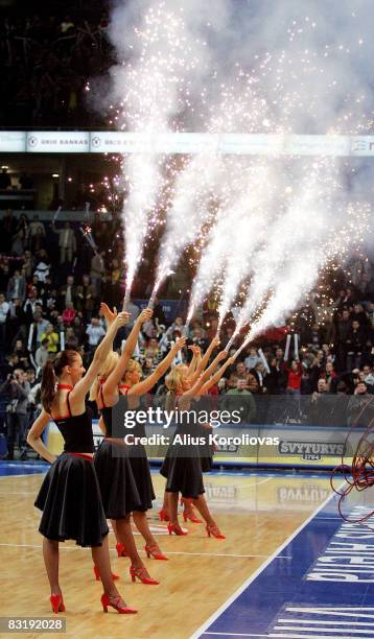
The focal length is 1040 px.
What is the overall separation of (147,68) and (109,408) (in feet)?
28.4

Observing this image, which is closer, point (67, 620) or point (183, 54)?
point (67, 620)

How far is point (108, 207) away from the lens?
89.7 feet

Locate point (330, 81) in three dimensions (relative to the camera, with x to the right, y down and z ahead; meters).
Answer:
(2.37, -3.91, 17.11)

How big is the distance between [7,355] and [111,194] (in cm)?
487

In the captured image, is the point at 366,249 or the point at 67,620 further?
the point at 366,249

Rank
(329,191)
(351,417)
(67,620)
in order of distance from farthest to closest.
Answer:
(329,191) > (351,417) > (67,620)

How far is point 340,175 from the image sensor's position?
2259 centimetres

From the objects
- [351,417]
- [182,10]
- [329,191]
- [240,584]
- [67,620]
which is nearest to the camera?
[67,620]

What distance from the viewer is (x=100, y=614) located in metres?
7.40

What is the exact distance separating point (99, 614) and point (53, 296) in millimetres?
17130

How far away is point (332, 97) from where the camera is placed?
17766 millimetres

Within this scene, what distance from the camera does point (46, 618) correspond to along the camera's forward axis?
283 inches

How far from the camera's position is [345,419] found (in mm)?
18781

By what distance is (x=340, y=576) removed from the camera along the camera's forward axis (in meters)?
9.05

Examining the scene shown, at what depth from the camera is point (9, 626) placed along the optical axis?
6793 mm

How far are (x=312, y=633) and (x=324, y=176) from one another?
673 inches

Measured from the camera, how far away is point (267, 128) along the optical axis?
72.9 feet

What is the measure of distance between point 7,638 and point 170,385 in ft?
15.8

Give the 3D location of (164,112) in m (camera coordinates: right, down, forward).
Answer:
(-0.41, -3.75, 18.81)

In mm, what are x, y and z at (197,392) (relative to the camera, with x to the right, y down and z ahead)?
(118, 782, 11188)

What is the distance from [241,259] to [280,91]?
4.06 m

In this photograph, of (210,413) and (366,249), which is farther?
(366,249)
